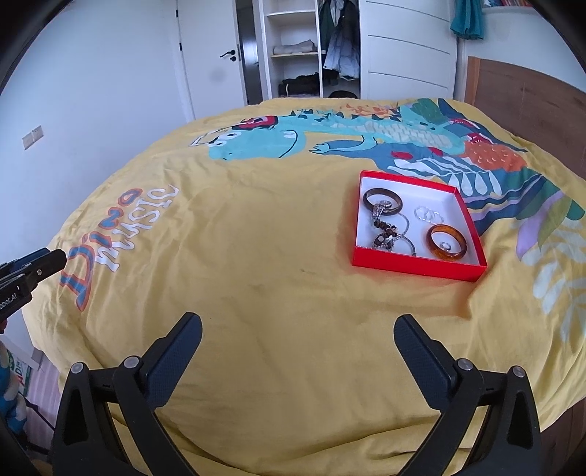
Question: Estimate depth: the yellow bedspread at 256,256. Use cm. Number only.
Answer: 32

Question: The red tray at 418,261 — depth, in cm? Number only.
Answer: 26

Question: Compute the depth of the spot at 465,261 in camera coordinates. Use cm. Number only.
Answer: 28

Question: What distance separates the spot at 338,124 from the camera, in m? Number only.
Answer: 0.72

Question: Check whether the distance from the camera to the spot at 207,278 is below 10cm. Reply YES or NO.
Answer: NO

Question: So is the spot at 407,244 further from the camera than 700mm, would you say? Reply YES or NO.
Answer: NO

